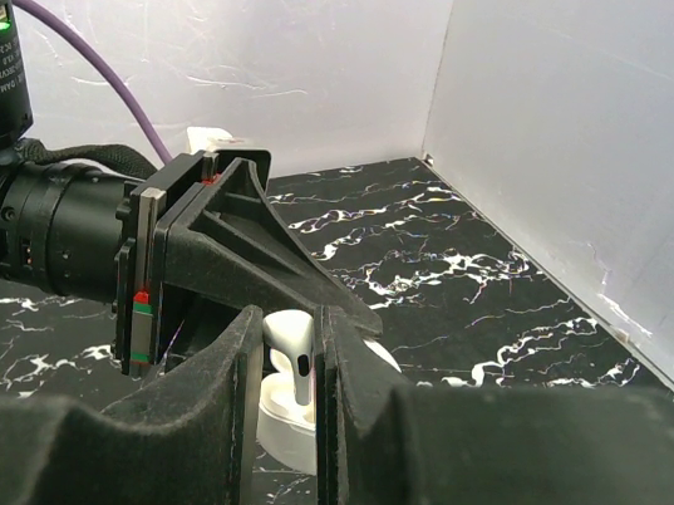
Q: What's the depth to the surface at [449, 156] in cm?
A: 77.5 cm
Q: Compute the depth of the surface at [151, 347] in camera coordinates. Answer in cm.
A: 18.2 cm
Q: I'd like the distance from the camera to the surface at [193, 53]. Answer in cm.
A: 59.5 cm
